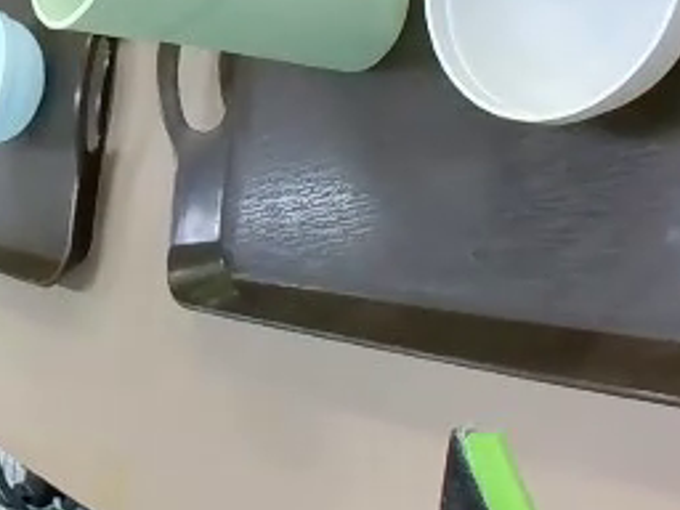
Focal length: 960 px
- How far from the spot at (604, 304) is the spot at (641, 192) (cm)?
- It comes to 4.4 cm.
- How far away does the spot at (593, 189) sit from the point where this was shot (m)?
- 0.365 m from the camera.
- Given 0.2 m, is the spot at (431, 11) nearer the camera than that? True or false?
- False
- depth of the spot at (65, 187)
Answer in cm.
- Somewhere near 70.3 cm.
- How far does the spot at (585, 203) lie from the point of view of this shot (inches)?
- 14.5 in from the camera.
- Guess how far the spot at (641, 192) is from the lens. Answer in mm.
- 350 mm, roughly.
